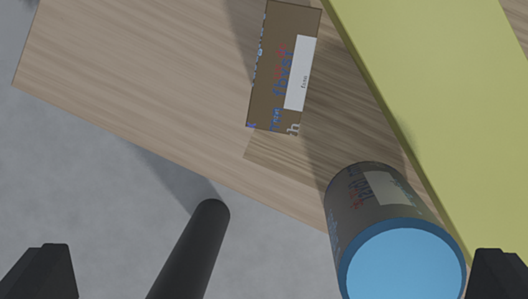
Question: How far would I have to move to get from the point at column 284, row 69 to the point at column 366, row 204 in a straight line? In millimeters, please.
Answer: 89

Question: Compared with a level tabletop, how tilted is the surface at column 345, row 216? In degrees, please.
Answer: 90

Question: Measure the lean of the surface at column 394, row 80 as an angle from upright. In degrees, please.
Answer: 90

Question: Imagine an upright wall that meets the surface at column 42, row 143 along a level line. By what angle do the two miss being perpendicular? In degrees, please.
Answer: 0

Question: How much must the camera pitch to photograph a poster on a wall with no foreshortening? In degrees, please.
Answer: 76

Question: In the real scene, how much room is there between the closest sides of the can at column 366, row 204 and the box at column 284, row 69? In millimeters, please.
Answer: 56

